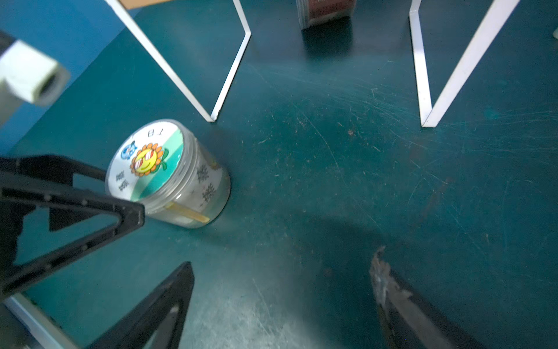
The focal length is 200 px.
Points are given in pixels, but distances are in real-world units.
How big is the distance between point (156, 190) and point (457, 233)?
0.877 ft

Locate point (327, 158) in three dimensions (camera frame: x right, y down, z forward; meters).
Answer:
(0.059, -0.009, 0.235)

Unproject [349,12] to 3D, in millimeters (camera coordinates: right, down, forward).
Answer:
(120, -243, 332)

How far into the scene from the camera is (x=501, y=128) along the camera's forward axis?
0.203 meters

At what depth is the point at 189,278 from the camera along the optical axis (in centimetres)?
9.6

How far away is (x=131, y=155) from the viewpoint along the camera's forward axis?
0.192 m

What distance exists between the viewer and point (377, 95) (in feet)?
0.850

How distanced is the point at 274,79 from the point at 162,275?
293mm

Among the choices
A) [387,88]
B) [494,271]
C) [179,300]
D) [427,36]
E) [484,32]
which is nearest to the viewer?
[179,300]

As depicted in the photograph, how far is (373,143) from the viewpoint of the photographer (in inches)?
9.03

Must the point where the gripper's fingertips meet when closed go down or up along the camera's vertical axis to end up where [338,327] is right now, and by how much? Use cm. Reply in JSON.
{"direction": "down", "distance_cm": 7.4}

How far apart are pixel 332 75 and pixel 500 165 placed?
212 millimetres

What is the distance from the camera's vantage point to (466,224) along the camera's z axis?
173mm

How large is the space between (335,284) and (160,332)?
0.142 metres

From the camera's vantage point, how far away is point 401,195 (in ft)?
0.645

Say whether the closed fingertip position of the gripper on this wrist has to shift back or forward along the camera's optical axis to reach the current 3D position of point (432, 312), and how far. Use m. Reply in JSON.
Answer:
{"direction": "back", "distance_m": 0.031}

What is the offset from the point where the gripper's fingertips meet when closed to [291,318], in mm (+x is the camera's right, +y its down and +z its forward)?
(11, 75, 77)

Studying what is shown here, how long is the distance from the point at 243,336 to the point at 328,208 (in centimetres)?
13.5

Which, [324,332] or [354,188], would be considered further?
[354,188]

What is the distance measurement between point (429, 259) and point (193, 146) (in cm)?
23.6

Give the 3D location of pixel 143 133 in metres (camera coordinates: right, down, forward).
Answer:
(-0.141, -0.032, 0.203)

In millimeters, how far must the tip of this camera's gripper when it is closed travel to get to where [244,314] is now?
121

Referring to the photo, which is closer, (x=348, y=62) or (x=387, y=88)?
(x=387, y=88)

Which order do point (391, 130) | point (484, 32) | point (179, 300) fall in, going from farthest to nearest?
point (391, 130) > point (484, 32) > point (179, 300)

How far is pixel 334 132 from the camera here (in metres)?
0.249

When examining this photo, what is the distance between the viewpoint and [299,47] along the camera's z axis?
13.52 inches

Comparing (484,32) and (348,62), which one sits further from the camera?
(348,62)
